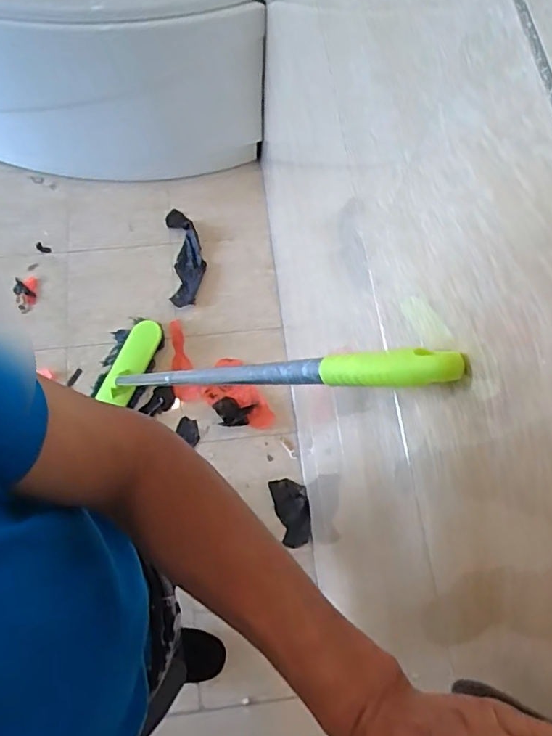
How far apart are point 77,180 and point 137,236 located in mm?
187

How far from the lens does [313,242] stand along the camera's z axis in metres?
1.376

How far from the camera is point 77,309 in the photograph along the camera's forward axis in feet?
4.121

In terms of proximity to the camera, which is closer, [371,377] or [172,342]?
[371,377]

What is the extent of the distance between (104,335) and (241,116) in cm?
61.8

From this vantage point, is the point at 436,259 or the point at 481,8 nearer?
the point at 481,8

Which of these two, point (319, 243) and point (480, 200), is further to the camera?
point (319, 243)

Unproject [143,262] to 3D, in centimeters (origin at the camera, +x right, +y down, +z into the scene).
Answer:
(-33.2, -26.5, 129.8)

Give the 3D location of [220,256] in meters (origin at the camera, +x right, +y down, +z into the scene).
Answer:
(-0.147, -0.294, 1.363)

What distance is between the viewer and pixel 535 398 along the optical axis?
0.270 m

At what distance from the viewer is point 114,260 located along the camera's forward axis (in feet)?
4.209

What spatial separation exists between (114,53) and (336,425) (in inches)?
35.13

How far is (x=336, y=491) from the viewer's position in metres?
1.245

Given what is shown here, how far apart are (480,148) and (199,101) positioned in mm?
992

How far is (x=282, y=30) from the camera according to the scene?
102.2cm

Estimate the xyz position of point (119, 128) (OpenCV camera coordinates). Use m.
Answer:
(-0.336, -0.515, 1.106)

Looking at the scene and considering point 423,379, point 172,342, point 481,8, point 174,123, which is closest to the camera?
point 481,8

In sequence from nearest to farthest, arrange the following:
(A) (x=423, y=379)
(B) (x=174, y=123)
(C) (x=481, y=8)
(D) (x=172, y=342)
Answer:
(C) (x=481, y=8) → (A) (x=423, y=379) → (B) (x=174, y=123) → (D) (x=172, y=342)

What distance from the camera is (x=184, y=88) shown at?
41.65 inches

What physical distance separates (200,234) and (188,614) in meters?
0.914

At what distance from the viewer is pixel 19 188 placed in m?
1.224

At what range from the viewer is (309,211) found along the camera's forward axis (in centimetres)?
138.8

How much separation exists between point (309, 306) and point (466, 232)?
102.9 cm
